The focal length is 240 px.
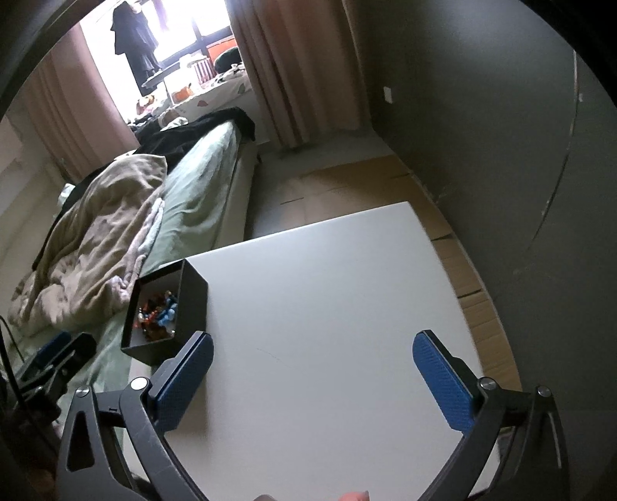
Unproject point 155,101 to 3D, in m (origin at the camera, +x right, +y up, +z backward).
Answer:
(-1.587, 1.656, -1.582)

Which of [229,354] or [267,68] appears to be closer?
[229,354]

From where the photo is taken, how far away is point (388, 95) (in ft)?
3.13

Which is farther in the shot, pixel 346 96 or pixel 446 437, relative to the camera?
pixel 346 96

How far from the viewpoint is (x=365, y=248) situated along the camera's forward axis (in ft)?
0.94

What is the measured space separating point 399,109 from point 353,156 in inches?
16.71

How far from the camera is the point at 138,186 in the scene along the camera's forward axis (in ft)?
1.70

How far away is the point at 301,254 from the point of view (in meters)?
0.31

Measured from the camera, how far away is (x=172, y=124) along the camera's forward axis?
41.27 inches

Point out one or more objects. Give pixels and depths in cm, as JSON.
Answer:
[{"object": "jewelry", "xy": [158, 314], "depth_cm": 25.8}, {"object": "bare table", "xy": [328, 308], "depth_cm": 25.2}, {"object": "box", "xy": [191, 305], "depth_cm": 25.8}]

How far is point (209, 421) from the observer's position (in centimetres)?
19.7

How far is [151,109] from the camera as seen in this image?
1526 millimetres

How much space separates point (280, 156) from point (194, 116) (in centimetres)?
69.5

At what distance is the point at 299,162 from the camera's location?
4.562 ft

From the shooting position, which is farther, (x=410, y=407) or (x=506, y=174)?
(x=506, y=174)

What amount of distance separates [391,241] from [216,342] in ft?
0.81

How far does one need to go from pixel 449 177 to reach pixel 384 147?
2.306ft

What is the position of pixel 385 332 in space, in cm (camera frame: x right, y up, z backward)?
(7.2, -6.6, -21.7)
